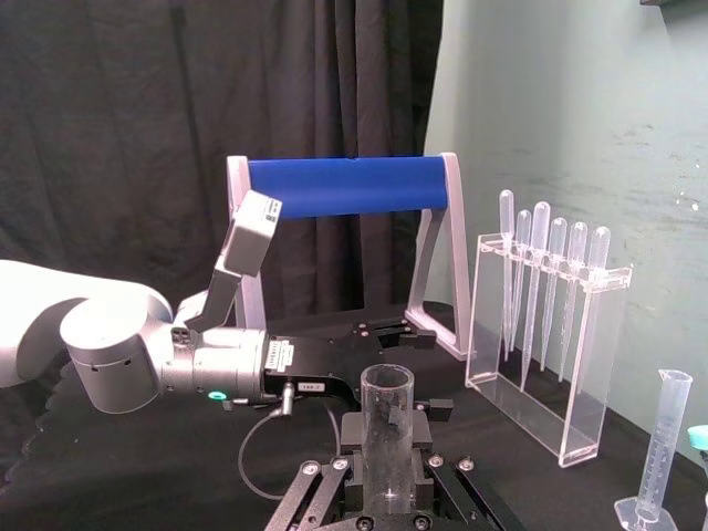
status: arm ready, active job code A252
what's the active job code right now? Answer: it's A252
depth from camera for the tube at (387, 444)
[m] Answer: 0.142 m.
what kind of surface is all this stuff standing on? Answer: it's all standing on a black surface.
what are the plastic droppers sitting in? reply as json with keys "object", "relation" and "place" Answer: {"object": "plastic droppers", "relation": "in", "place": "clear rack"}
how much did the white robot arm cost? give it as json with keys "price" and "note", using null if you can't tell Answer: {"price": null, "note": "can't tell the price from a photo"}
